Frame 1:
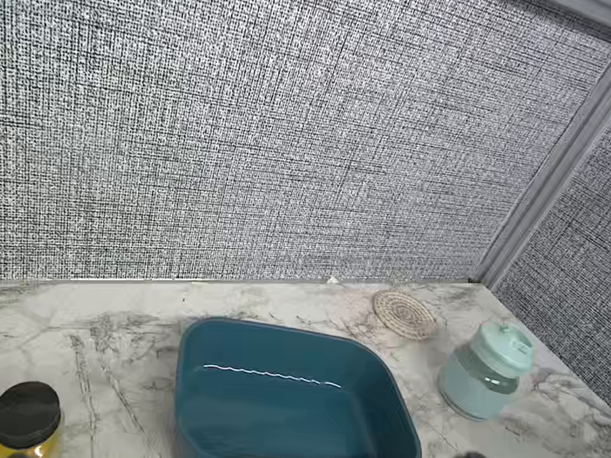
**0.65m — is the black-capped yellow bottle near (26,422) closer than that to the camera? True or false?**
True

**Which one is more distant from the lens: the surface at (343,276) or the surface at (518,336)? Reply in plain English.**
The surface at (343,276) is deeper.

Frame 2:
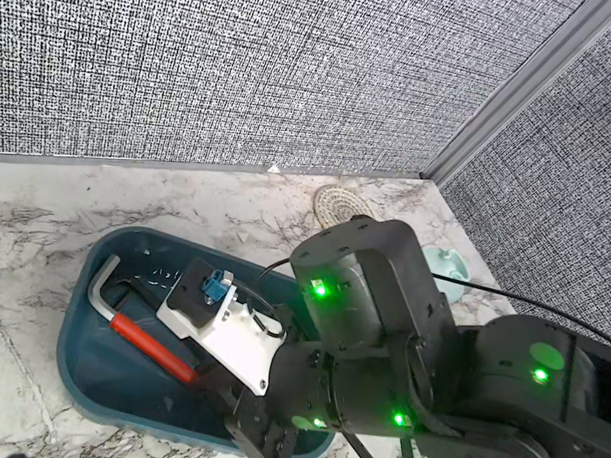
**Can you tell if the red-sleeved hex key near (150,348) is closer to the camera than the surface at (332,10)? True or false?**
True

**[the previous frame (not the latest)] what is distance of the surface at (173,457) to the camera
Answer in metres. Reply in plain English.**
Looks like 0.388m.

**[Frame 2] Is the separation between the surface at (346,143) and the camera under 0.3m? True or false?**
False

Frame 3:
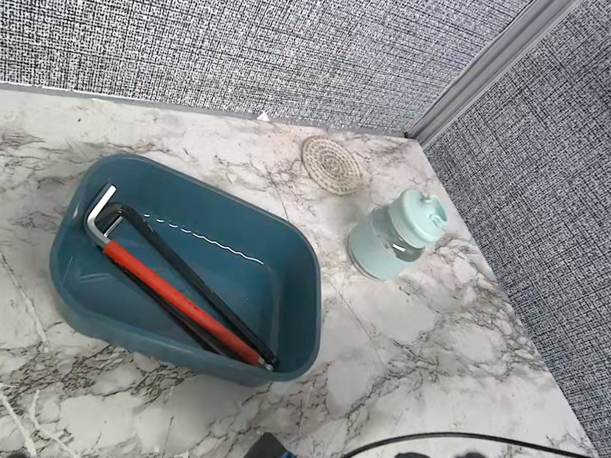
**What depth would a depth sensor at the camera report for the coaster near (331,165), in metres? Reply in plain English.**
Depth: 0.662m.

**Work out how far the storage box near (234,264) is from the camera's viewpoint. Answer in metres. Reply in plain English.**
Roughly 0.462m.

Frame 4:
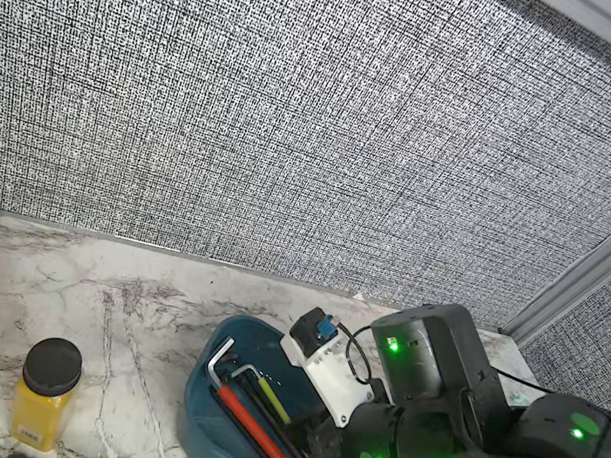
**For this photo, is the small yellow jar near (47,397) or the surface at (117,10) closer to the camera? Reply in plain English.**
The small yellow jar near (47,397) is the nearer one.

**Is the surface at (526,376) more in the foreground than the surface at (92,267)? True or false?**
False

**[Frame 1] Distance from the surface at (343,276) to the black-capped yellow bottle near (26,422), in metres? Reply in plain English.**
Estimated: 0.579m.

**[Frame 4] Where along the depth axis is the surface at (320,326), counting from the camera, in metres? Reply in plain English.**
Its depth is about 0.384m.

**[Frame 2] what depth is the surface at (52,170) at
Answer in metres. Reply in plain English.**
The camera is 0.427m from the surface at (52,170).

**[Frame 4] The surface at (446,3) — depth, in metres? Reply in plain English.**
Maybe 0.514m.

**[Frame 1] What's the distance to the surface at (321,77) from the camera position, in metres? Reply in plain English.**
Depth: 0.570m.

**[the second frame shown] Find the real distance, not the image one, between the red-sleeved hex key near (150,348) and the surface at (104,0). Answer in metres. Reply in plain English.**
Estimated: 0.304m.

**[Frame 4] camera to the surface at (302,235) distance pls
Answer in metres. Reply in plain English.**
Depth: 0.670m.

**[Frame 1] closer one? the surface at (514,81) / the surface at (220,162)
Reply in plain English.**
That's the surface at (220,162).

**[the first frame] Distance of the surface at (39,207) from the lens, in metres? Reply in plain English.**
Approximately 0.474m.

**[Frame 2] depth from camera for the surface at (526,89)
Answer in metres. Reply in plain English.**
Around 0.763m.

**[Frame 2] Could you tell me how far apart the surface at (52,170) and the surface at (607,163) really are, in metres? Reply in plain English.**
Around 0.749m.

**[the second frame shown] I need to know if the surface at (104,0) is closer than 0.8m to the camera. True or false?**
True

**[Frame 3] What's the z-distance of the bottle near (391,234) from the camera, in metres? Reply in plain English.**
It's about 0.540m away.

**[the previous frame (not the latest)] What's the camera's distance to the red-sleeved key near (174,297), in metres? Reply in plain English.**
It's about 0.382m away.

